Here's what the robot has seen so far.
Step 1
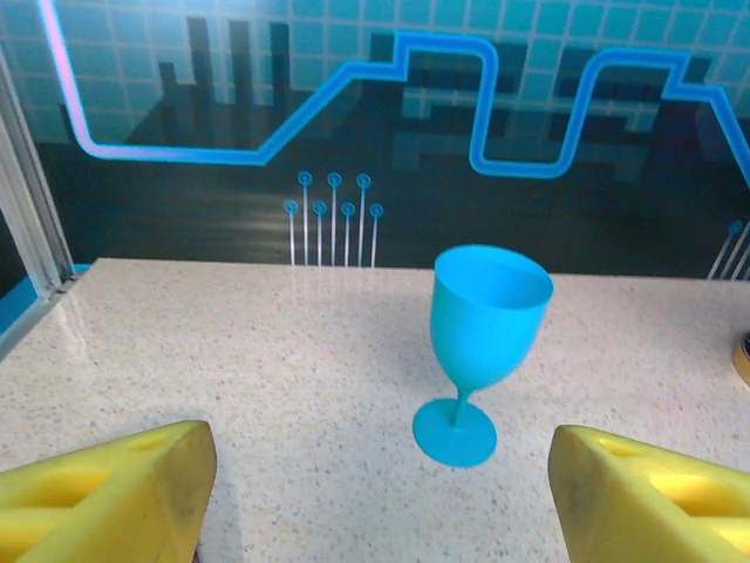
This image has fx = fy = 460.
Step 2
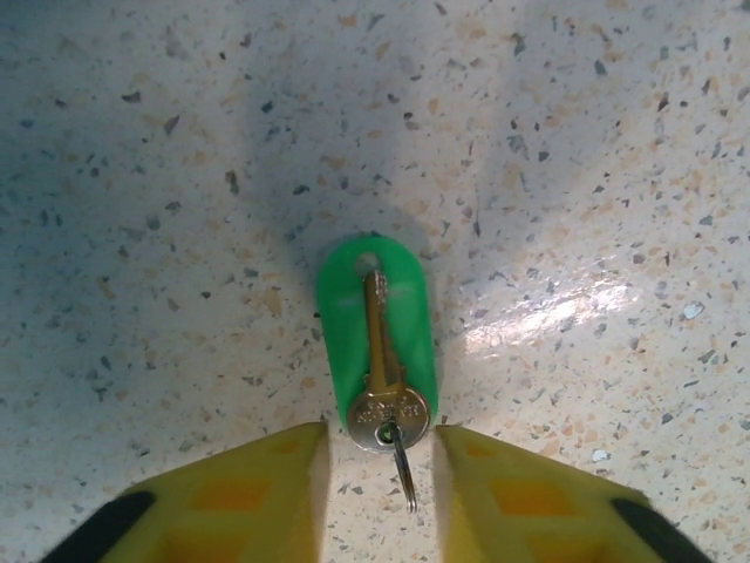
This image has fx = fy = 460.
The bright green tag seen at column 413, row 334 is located 24 mm from the end effector's fingertips.
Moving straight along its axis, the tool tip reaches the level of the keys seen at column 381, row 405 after 6 mm.
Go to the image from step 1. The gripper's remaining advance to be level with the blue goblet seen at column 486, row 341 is 186 mm.
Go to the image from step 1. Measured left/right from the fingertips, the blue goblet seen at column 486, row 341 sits 70 mm right.
